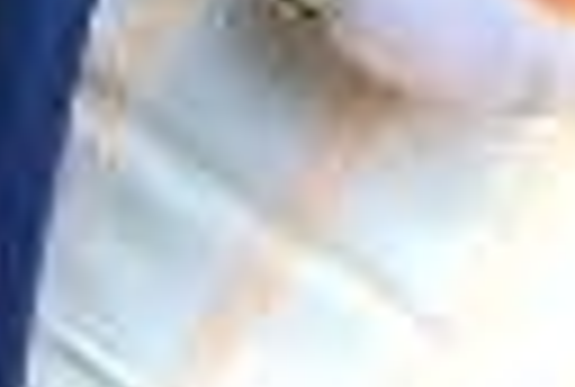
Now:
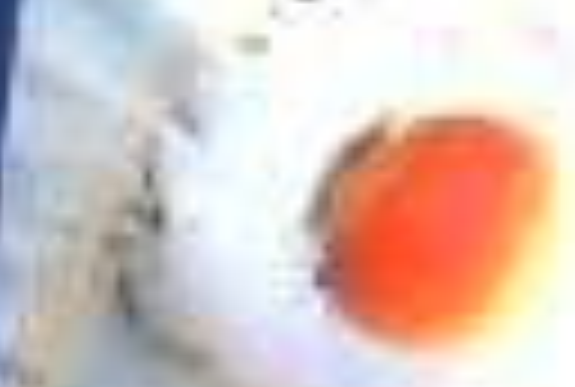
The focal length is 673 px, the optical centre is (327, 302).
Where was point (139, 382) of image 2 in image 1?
[230, 102]
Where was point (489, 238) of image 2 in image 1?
out of view
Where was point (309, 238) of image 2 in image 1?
out of view
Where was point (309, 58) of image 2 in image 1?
out of view
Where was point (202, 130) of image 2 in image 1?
out of view
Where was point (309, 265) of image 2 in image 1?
out of view
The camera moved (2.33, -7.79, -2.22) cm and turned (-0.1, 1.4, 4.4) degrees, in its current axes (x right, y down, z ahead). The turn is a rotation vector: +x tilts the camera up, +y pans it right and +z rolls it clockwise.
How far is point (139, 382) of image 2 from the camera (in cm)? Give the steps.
Match in image 1: (230, 102)
Lens distortion: small
Without the rotation = (230, 102) rotated by (0.1, -1.4, -4.4) degrees = (198, 109)
Shift in y = 109 - 382 = -273 px
Pixels from centre = 109 - 302 = -193 px
Depth = (focal length × move down - pixels from centre × move ahead) / shift = (673 × (-7.79) - (-193) × (-2.22)) / (-273) = (-5242.67 - 428.46) / (-273) = -5671.13 / (-273) = 20.8 cm
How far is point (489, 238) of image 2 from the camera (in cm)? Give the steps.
Match in image 1: out of view, so can't triangulate
Depth by eye ≈ 15.3 cm
